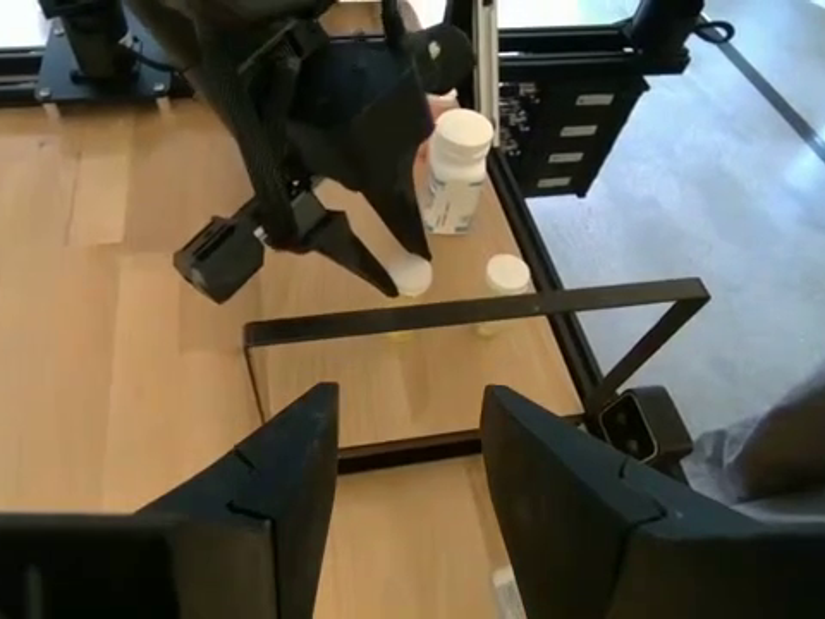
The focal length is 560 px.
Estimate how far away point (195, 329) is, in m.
0.423
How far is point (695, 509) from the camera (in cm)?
6.1
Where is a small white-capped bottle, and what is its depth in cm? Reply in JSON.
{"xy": [507, 269], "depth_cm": 34.1}
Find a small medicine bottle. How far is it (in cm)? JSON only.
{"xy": [463, 128], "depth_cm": 37.1}
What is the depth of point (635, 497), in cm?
6.3
